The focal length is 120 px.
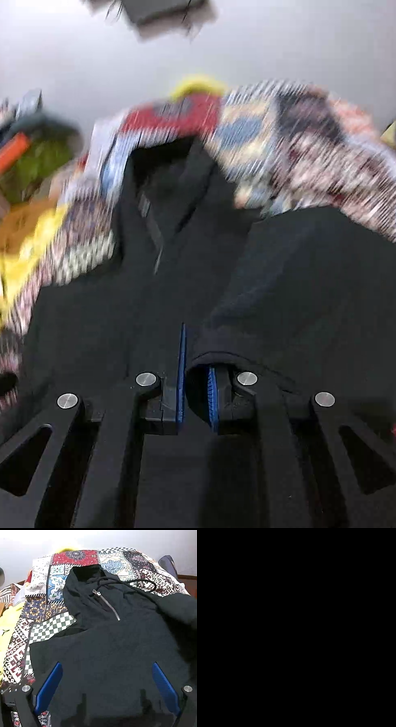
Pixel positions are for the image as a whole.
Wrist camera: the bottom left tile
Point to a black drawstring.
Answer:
(138, 580)

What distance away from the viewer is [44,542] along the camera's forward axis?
99.7 cm

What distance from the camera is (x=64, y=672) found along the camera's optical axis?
0.232m

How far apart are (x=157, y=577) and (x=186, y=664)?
43.9 cm

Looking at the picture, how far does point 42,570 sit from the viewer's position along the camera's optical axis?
46.4 centimetres

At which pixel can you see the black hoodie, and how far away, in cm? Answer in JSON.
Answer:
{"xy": [106, 645], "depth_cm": 26.0}

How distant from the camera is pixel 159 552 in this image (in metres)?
1.243

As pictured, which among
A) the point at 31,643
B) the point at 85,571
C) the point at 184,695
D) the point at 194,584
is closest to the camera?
the point at 184,695

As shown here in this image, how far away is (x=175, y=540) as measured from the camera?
107.9 centimetres

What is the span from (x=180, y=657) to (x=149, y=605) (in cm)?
16.1

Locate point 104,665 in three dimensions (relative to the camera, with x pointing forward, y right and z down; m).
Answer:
(0.230, 0.010, 0.070)

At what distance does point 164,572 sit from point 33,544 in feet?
4.269

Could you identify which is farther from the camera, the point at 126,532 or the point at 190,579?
the point at 190,579

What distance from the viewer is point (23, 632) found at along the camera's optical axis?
0.363 meters

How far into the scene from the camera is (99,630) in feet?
0.953

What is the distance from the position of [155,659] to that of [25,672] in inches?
12.82

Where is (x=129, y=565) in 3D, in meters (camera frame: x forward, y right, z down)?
(0.523, 0.143, -0.299)

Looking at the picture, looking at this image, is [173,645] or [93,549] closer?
[173,645]

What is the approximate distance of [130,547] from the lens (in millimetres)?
1196
